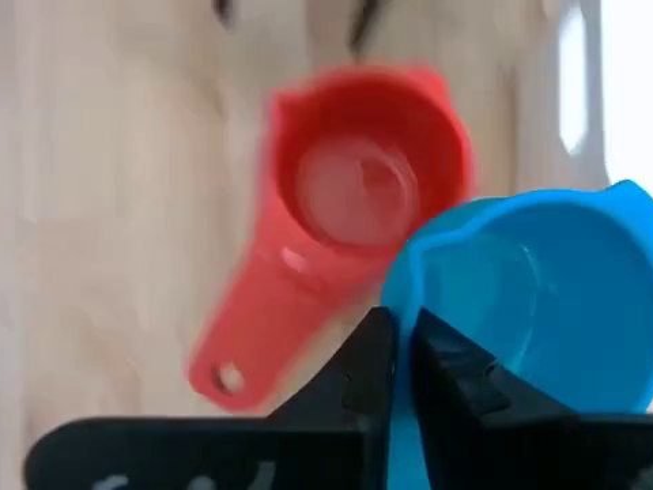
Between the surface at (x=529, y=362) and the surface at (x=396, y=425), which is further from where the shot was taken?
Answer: the surface at (x=529, y=362)
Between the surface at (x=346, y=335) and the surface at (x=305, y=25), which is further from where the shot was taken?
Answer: the surface at (x=305, y=25)
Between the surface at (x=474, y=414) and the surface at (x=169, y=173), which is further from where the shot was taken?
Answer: the surface at (x=169, y=173)
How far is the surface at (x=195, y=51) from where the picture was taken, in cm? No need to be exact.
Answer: ~23 cm
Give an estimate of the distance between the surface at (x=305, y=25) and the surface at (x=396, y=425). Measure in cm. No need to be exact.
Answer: ~22 cm
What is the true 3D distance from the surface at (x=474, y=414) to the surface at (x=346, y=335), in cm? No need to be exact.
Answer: ~15 cm
